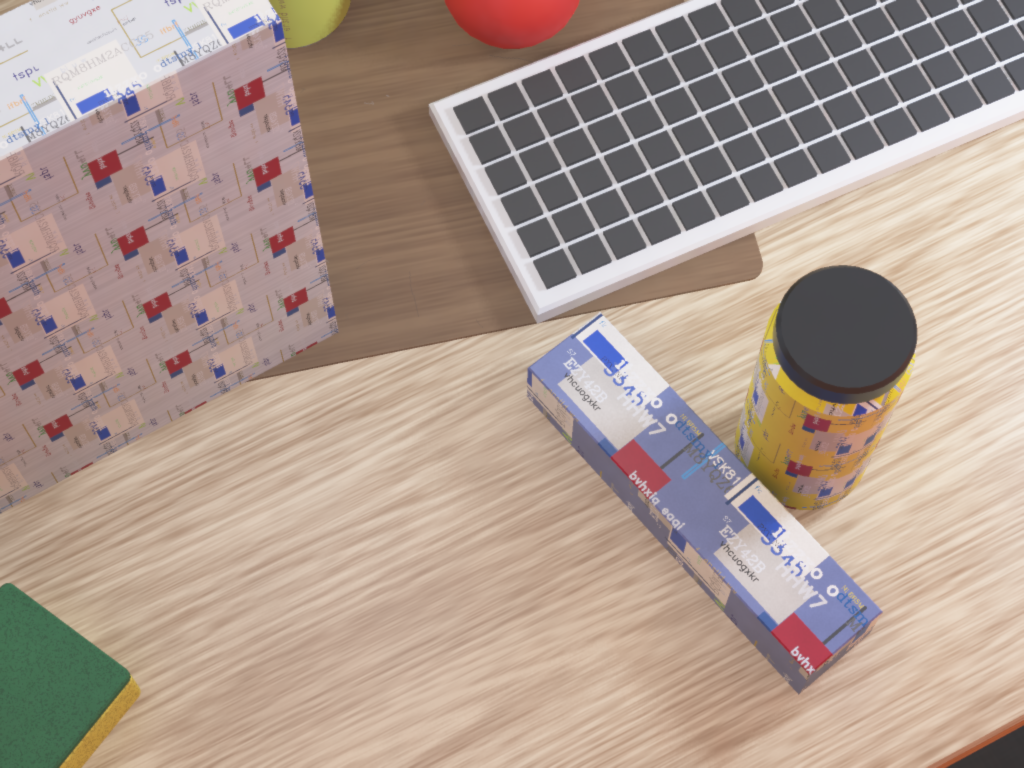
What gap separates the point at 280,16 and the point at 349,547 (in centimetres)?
27.5

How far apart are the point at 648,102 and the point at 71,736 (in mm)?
419

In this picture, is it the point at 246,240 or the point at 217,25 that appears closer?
the point at 217,25

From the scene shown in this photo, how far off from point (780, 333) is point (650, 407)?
0.384 ft

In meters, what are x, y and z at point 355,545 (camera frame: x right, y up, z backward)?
(-0.074, -0.076, -0.941)

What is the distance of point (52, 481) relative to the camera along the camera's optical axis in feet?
3.100

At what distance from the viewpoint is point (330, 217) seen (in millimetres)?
1006

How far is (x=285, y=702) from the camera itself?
2.991 ft

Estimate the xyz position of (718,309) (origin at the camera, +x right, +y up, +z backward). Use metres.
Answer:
(0.102, 0.037, -0.989)

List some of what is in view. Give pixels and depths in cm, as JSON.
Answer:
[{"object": "box", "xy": [701, 503], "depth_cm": 91.1}]

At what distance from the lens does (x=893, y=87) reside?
40.17 inches

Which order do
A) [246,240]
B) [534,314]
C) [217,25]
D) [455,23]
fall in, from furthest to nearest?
[455,23] → [534,314] → [246,240] → [217,25]

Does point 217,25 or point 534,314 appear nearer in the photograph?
point 217,25

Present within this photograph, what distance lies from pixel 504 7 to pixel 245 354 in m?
0.217

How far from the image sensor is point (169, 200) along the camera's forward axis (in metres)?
0.790

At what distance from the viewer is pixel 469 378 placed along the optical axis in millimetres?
974

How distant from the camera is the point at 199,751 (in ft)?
2.962

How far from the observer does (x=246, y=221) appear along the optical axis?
0.838m
